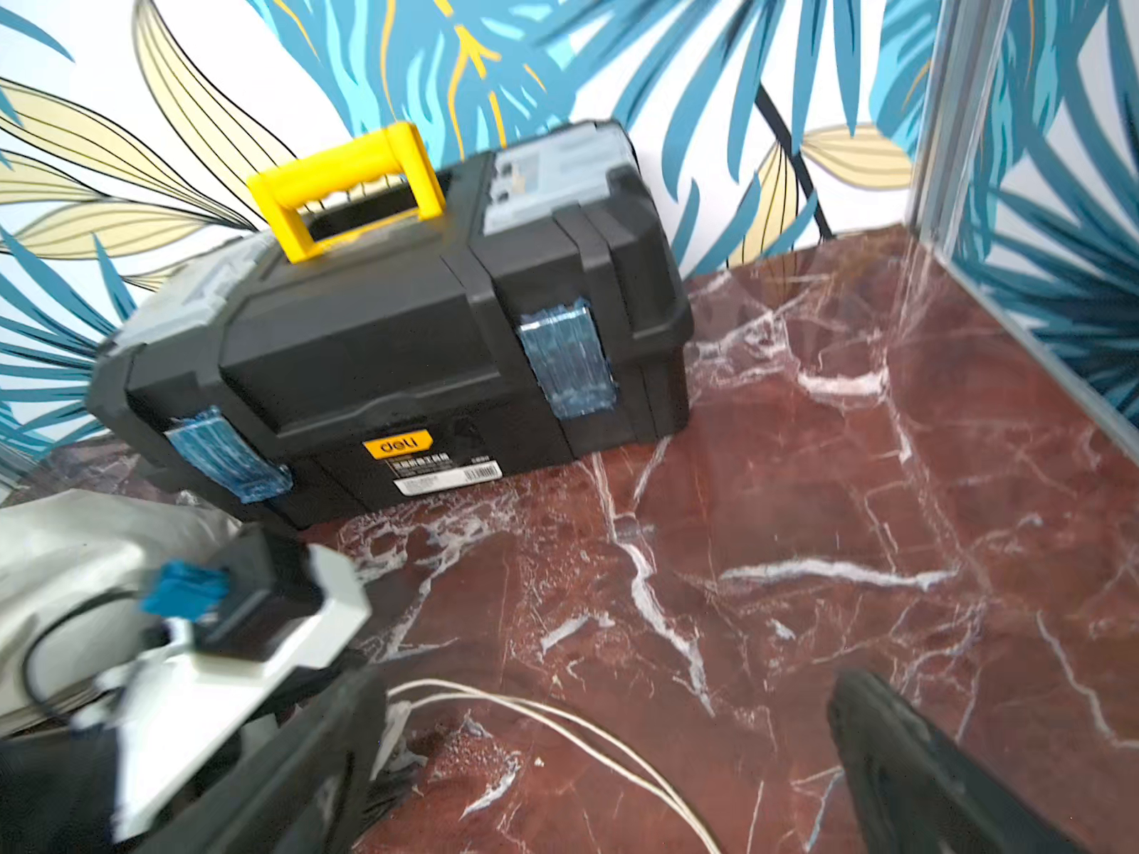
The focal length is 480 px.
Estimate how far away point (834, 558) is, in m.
0.299
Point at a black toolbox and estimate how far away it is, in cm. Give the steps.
Position in the image: (319, 389)
Edges: (123, 439), (674, 263)
Size in the image = √((674 - 123)² + (439 - 263)²) = 578 px
Actual size ≈ 39.2 cm
Distance = focal length · actual size / size in the image = 480 · 39.2 / 578 = 32.6 cm
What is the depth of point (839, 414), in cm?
36.7
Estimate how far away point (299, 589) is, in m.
0.168
